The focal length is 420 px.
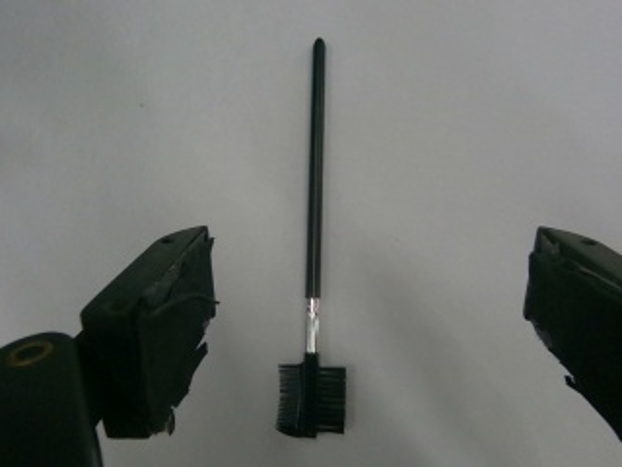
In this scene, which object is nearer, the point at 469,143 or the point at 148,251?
the point at 148,251

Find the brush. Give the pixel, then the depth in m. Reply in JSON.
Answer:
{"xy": [313, 195], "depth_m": 0.171}

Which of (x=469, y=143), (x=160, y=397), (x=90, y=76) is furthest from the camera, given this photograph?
(x=90, y=76)

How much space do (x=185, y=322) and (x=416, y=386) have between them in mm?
103

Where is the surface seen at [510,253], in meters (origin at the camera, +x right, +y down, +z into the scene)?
(0.078, 0.008, 0.162)

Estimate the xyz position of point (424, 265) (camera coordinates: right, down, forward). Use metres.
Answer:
(0.045, 0.013, 0.163)

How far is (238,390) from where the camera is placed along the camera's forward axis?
0.524 feet

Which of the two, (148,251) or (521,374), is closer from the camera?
(148,251)

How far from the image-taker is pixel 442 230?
0.544 ft

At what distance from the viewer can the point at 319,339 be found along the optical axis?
16.1cm

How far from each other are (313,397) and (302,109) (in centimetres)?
11.7

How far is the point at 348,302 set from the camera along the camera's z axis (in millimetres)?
163

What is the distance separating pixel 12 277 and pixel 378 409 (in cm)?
15.5

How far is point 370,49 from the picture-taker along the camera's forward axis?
0.613 feet

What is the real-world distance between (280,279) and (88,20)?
15.5cm

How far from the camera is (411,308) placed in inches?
6.31

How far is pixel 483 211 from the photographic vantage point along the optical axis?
166mm

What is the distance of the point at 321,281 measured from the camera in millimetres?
166
